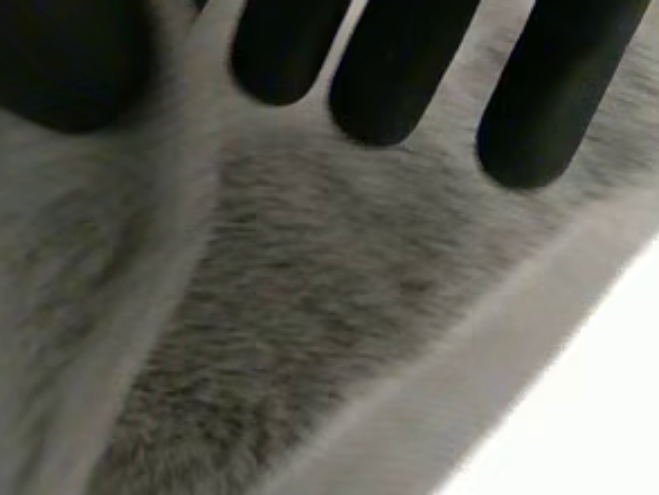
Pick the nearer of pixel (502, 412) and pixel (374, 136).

Pixel (374, 136).

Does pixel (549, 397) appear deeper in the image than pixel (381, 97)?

Yes.

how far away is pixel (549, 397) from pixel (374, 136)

0.075 m.

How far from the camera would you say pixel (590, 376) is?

0.194 m.

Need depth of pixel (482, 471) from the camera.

0.159 m.

